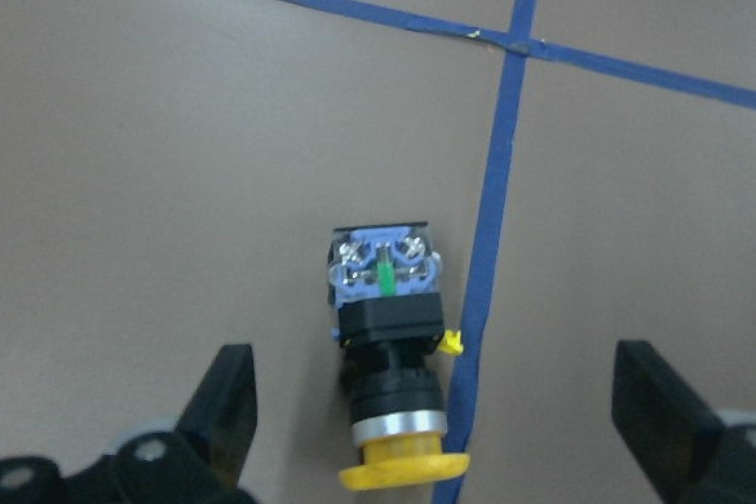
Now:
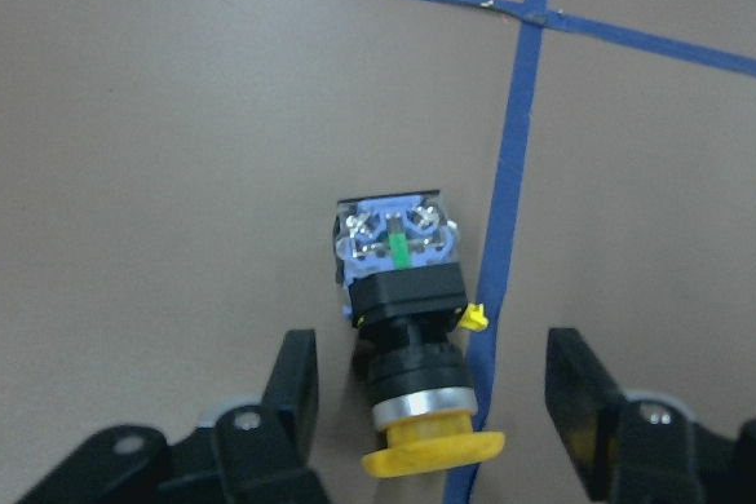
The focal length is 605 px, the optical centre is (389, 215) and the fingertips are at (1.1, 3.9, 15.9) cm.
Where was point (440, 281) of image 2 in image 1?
[420, 309]
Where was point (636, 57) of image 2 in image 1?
[614, 84]
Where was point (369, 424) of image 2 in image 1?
[348, 441]
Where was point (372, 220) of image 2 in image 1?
[363, 248]
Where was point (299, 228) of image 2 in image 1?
[295, 253]
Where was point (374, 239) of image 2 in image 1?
[364, 267]
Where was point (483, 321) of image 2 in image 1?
[459, 347]
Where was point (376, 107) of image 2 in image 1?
[369, 138]
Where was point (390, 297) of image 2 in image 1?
[374, 323]
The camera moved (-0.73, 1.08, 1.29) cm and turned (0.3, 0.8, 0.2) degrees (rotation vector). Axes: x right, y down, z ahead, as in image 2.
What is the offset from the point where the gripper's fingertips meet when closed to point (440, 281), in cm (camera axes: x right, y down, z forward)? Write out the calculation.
Same point in image 1: (420, 309)
Lens distortion: small
Without the rotation = (420, 309) rotated by (-0.3, -0.8, -0.2) degrees = (412, 312)
Shift in y = 312 - 281 = 31 px
Pixels from centre = 312 - 215 = 97 px
Depth = (focal length * move down - pixels from centre * move ahead) / shift = (605 * 1.08 - 97 * 1.29) / 31 = (653.4 - 125.13) / 31 = 528.27 / 31 = 17.0 cm
Right of the camera = (x - centre x) * depth / focal length = (440 - 389) * 17.0 / 605 = 1.4 cm
Down from the camera = (y - centre y) * depth / focal length = (281 - 215) * 17.0 / 605 = 1.9 cm
From the fingertips = (right, down, depth) - fingertips = (1.4, 1.9, 17.0) - (1.1, 3.9, 15.9) = (0.3, -2.0, 1.1) cm
Between the fingers? maybe
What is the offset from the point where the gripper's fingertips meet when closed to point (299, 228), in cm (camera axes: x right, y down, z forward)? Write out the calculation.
Same point in image 1: (295, 253)
Lens distortion: small
Without the rotation = (295, 253) rotated by (-0.3, -0.8, -0.2) degrees = (286, 257)
Shift in y = 257 - 228 = 29 px
Pixels from centre = 257 - 215 = 42 px
Depth = (focal length * move down - pixels from centre * move ahead) / shift = (605 * 1.08 - 42 * 1.29) / 29 = (653.4 - 54.18) / 29 = 599.22 / 29 = 20.7 cm
Right of the camera = (x - centre x) * depth / focal length = (299 - 389) * 20.7 / 605 = -3.1 cm
Down from the camera = (y - centre y) * depth / focal length = (228 - 215) * 20.7 / 605 = 0.4 cm
From the fingertips = (right, down, depth) - fingertips = (-3.1, 0.4, 20.7) - (1.1, 3.9, 15.9) = (-4.2, -3.5, 4.8) cm
Between the fingers? no
